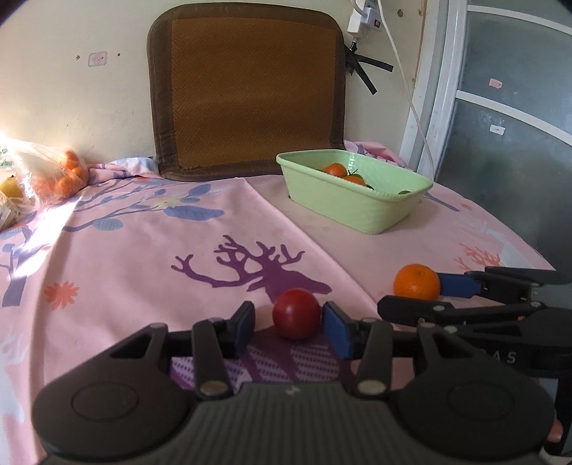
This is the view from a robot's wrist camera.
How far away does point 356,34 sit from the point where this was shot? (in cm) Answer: 42 cm
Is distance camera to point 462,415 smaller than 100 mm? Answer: yep
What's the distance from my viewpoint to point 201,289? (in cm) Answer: 18 cm
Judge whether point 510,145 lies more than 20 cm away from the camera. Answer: yep
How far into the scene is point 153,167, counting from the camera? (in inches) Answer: 15 in
